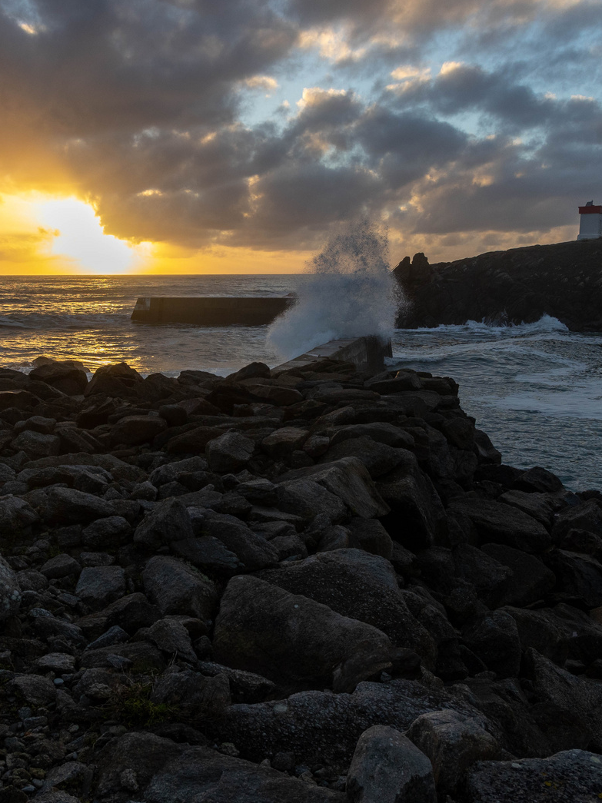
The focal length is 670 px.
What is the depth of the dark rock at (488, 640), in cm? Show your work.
Edge pixels: (499, 610), (499, 677)
Real size ≈ 30.7 cm
Apparent size = 677 - 610 = 67 px
Depth = focal length · real size / apparent size = 670 · 30.7 / 67 = 307.0 cm
